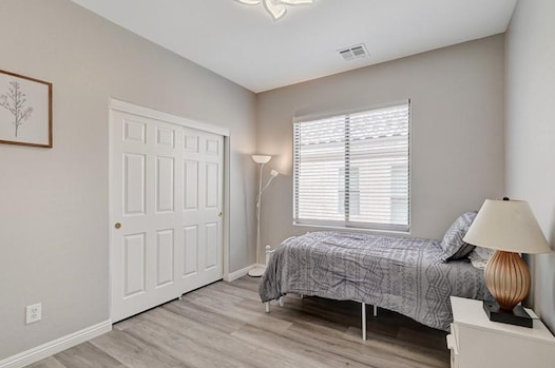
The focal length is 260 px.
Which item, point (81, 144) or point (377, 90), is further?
point (377, 90)

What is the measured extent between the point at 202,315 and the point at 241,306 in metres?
0.41

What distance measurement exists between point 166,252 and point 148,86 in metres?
1.75

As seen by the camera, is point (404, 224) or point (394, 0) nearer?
point (394, 0)

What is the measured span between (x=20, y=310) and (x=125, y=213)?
98 centimetres

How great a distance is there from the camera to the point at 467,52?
2.67 m

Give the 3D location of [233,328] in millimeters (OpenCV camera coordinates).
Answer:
(-392, 1304, 2340)

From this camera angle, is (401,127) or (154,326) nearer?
(154,326)

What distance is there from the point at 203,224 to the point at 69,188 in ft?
4.98

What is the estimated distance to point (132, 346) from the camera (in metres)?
2.10

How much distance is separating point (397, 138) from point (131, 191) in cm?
295

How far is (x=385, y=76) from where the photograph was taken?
312 cm

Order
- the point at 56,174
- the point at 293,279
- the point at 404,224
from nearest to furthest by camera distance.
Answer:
the point at 56,174 < the point at 293,279 < the point at 404,224

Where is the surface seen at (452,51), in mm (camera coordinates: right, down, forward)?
(1833, -1389, 2755)

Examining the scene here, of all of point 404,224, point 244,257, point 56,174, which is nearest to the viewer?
point 56,174

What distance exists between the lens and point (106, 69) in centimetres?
240

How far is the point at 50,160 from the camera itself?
6.70ft

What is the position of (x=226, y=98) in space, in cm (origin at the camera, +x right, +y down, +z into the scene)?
(-69, -116, 363)

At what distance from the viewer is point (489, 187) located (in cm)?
256

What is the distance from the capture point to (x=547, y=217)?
4.69 ft

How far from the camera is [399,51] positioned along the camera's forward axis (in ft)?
9.43

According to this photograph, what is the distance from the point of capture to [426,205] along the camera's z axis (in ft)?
9.37

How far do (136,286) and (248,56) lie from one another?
2.72 m
